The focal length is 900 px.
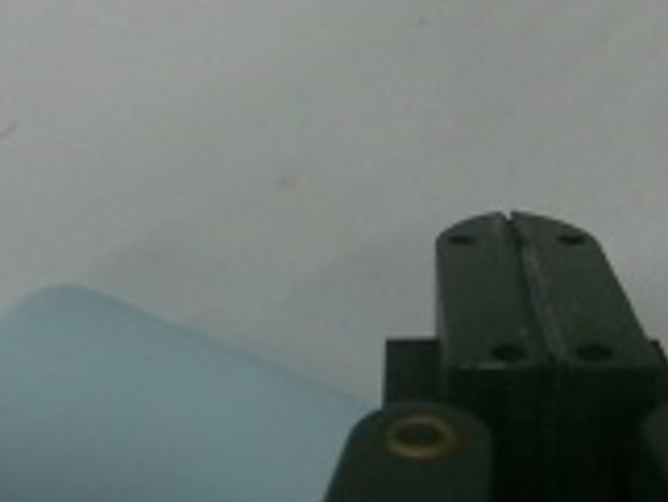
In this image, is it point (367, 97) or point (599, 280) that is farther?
point (367, 97)

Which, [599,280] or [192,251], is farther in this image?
[192,251]

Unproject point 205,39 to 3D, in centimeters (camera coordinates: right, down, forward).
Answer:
(-2.2, -3.7, 15.8)

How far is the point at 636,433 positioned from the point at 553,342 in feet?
0.036

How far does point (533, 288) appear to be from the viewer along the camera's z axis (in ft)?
0.282

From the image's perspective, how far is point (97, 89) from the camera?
0.160 metres

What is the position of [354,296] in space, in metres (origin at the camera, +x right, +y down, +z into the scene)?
(0.003, 0.007, 0.132)

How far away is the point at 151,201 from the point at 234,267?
0.77 inches

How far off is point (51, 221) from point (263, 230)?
3.6 cm

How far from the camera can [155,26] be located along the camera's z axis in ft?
0.533

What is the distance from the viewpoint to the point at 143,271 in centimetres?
14.4

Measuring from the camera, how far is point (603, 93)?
134 mm

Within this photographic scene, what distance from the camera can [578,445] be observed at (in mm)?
76

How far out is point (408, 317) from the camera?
0.129 meters

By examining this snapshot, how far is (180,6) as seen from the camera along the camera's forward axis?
163mm

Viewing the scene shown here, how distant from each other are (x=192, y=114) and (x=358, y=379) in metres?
0.055

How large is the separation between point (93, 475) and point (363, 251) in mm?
48

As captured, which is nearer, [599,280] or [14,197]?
[599,280]

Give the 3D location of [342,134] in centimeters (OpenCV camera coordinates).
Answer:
(0.2, -1.8, 14.3)

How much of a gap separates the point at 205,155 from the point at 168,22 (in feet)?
0.097

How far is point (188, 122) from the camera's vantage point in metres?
0.152
